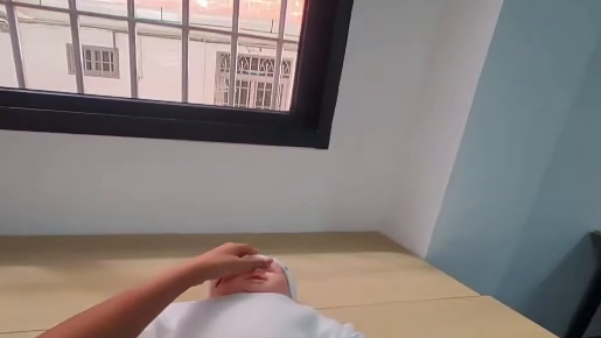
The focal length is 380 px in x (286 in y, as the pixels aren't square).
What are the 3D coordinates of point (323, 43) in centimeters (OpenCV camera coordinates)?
(4.9, -35.2, 87.0)

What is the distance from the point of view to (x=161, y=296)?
0.316 metres

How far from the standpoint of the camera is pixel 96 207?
85.7cm

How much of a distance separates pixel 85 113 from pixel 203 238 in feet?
1.462

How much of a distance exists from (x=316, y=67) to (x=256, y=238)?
0.546 m

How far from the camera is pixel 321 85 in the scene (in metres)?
0.893

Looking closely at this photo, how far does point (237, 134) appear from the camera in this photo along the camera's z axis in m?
0.883

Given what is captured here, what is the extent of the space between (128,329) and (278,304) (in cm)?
18.5

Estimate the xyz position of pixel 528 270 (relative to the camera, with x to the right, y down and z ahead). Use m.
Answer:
(0.628, 0.374, 1.012)

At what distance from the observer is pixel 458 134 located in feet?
2.605

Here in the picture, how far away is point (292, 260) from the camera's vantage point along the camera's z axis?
2.480 feet

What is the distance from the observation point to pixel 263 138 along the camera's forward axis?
900mm

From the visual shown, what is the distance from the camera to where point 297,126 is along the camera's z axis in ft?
2.943

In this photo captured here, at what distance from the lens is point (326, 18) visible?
0.863m

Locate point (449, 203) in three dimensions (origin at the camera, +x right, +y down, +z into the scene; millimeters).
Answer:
(326, 103, 825)
